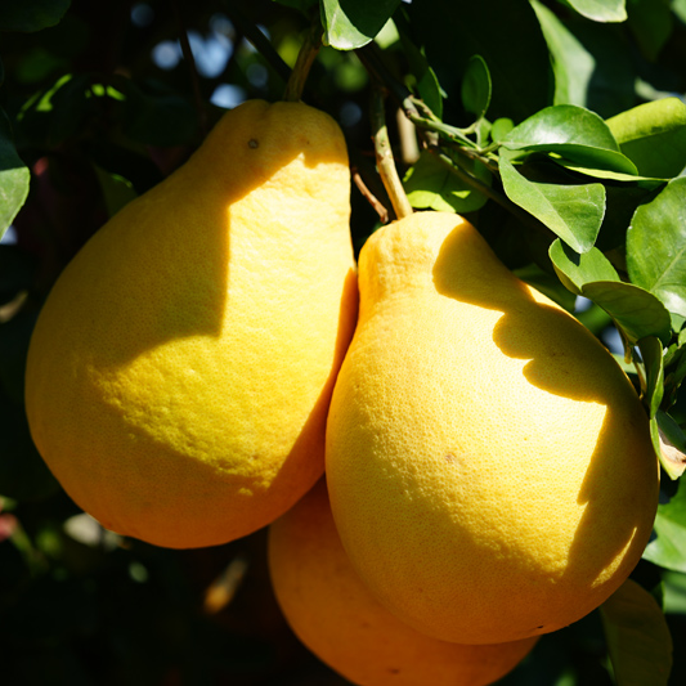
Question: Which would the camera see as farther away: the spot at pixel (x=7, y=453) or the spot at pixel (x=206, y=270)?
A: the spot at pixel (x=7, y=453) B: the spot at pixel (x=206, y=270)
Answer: A

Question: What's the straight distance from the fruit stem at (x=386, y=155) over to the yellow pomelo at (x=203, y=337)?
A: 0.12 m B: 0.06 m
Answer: A

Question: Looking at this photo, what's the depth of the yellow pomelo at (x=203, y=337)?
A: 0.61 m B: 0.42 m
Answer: B

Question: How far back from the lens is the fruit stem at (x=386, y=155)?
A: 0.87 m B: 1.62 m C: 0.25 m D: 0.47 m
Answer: D

